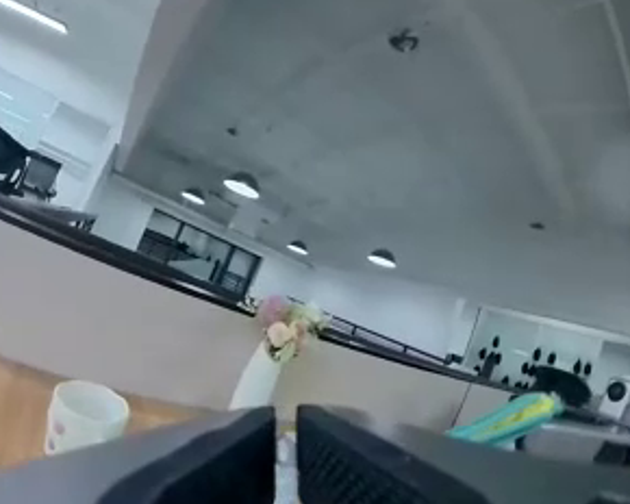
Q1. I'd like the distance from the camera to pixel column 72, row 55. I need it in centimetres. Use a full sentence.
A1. Looking through the camera, pixel column 72, row 55 is about 352.9cm away.

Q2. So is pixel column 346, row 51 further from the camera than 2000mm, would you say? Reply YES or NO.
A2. YES

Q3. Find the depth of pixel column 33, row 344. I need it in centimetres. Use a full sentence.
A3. Relative to the camera, pixel column 33, row 344 sits at a depth of 45.6cm.

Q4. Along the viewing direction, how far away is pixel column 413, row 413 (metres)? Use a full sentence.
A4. Measured from the camera, pixel column 413, row 413 is 1.165m away.

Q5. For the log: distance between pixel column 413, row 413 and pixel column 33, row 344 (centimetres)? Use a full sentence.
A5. The segment joining pixel column 413, row 413 and pixel column 33, row 344 has a length of 121.8cm.

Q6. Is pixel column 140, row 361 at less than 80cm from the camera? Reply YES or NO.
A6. YES

